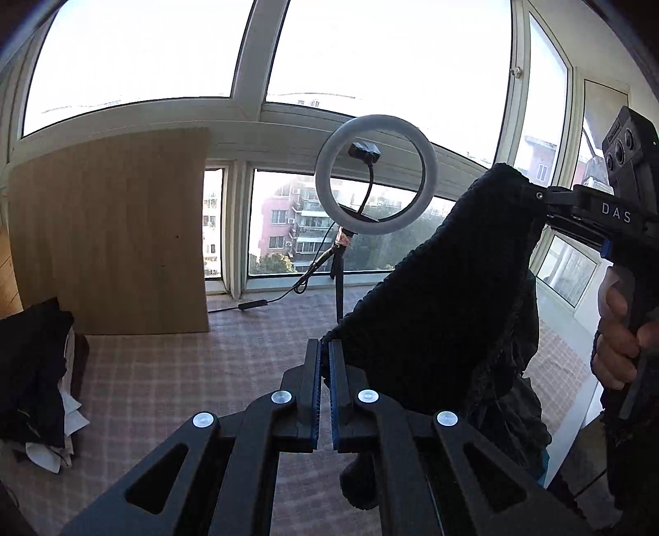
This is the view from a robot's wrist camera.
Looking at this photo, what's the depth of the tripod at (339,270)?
22.9 inches

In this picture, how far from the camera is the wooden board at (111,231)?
13.4 inches

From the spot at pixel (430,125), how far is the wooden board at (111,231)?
33.2 inches

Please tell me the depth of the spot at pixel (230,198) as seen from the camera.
19.3 inches

